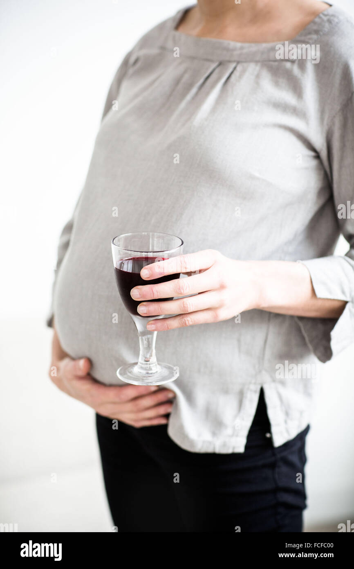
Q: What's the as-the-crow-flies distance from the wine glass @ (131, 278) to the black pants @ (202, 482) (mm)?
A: Roughly 329 mm.
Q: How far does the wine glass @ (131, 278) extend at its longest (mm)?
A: Roughly 170 mm.
